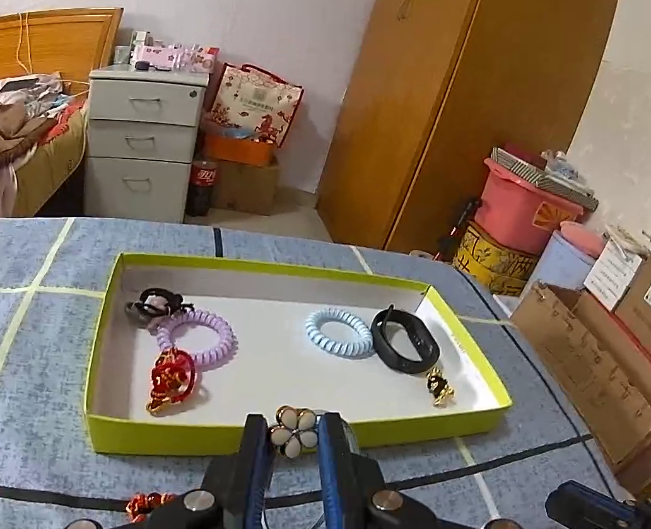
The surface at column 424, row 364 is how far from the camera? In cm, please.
~28.5 cm.
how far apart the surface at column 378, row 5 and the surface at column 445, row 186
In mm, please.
~934 mm.
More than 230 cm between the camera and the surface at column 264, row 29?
No.
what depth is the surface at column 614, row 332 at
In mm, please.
~713 mm.
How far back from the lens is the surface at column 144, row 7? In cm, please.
~124.7 cm.
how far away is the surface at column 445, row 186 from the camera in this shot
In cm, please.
~111.4 cm.
